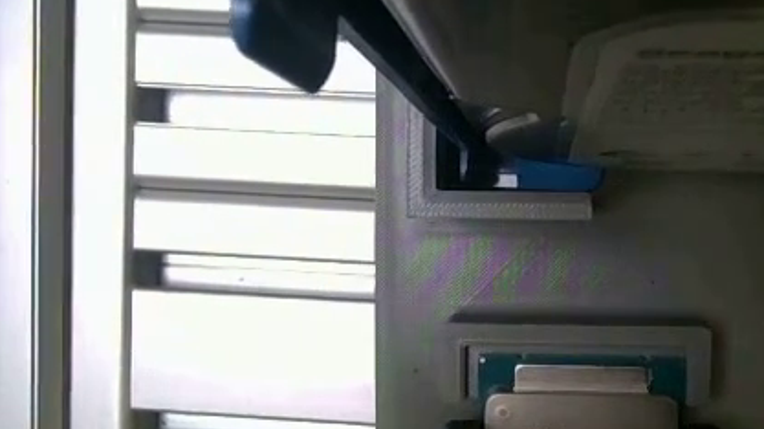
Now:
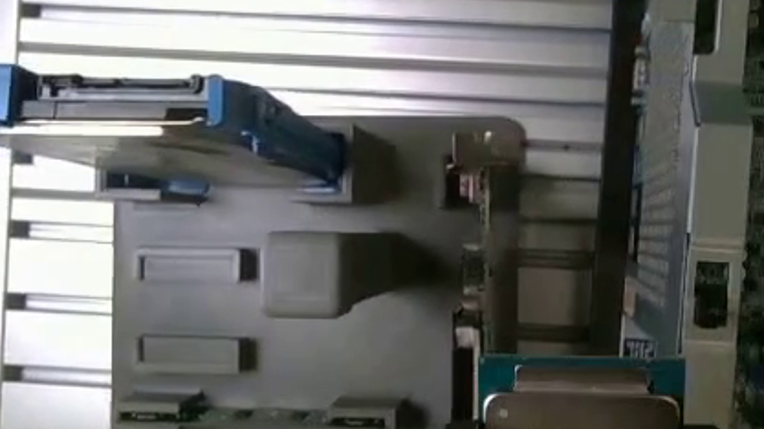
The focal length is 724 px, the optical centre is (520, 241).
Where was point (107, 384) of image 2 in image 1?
out of view
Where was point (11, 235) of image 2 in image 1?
[133, 282]
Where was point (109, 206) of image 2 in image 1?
[358, 218]
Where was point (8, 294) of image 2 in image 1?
[131, 411]
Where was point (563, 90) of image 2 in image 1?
out of view
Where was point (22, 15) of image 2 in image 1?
out of view
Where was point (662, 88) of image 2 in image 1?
out of view
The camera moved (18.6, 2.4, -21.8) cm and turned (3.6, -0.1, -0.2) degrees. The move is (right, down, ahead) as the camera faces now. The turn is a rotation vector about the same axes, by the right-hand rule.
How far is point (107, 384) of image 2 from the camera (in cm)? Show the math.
In image 1: out of view, so can't triangulate
Estimated depth ≈ 39.1 cm
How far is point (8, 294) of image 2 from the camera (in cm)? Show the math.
In image 1: (131, 411)
Lens distortion: too large to triangulate
Estimated depth ≈ 39.4 cm
